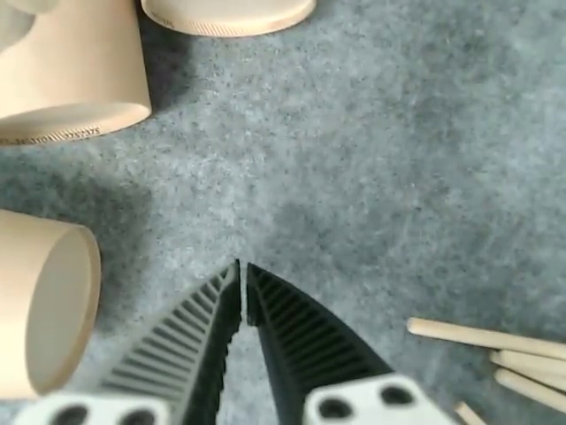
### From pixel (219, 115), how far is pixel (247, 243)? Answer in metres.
0.048 m.

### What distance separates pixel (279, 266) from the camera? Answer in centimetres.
15.0 cm.

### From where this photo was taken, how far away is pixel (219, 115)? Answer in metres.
0.146 m.

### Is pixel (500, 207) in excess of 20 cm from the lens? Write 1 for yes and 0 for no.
0

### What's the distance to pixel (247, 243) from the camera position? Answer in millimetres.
150 mm.

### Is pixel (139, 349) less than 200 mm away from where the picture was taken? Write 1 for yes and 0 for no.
1

